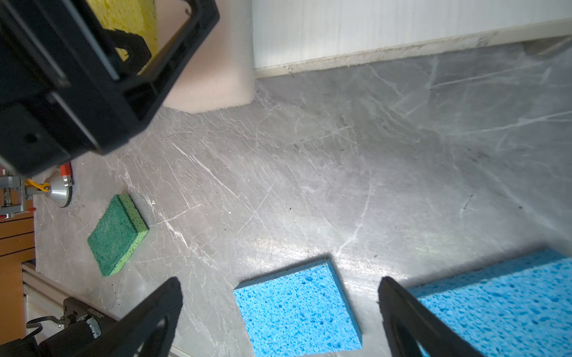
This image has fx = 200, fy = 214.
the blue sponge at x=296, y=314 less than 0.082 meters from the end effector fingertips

Nope.

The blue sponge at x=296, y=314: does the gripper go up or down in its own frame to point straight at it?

Down.

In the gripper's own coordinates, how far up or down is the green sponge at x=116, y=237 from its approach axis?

0.133 meters down.

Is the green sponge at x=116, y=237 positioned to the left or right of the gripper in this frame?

Left.

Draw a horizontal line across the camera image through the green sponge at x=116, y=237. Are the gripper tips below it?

Yep.

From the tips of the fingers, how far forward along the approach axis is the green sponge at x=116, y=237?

~0.173 meters.

